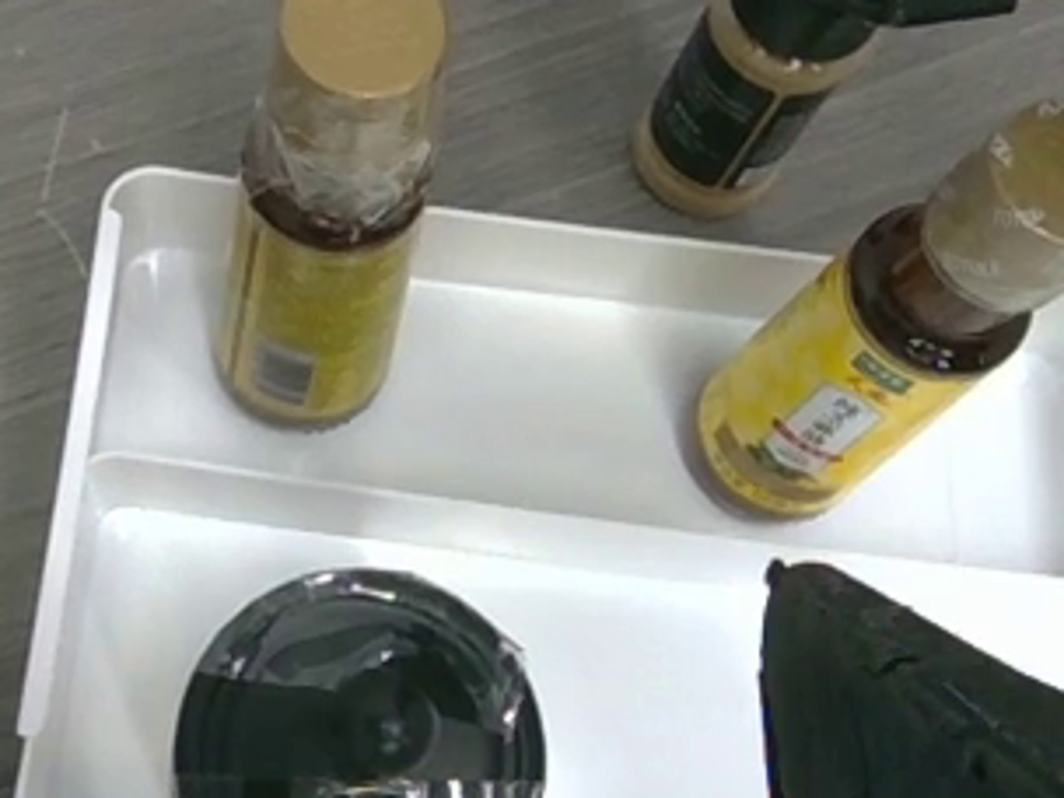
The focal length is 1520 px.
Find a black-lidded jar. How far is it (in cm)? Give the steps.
Pixel: (358, 761)
Opposite edges: (173, 763), (544, 763)
Apparent size = 544 - 173 = 371 px
Real size: about 6.1 cm
Depth = focal length * real size / apparent size = 1520 * 6.1 / 371 = 25.0 cm
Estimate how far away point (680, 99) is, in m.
0.382
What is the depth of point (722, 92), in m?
0.365
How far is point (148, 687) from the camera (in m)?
0.355
